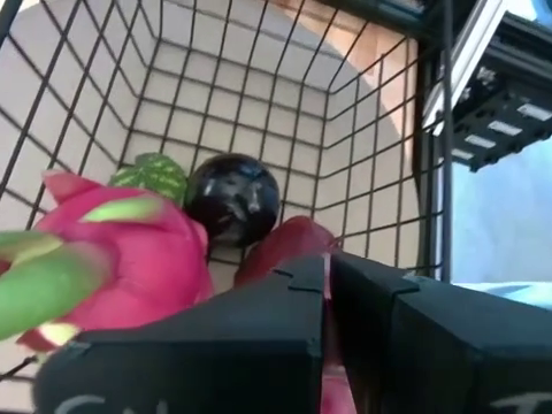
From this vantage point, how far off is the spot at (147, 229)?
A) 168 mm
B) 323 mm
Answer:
A
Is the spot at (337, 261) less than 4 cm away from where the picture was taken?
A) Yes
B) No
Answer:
B
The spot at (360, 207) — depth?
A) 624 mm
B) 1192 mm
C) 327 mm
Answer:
C
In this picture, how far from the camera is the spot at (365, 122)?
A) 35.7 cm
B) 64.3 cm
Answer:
A
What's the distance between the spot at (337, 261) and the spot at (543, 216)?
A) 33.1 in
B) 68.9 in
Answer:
B
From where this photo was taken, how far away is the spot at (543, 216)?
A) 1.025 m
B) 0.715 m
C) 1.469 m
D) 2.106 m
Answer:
C
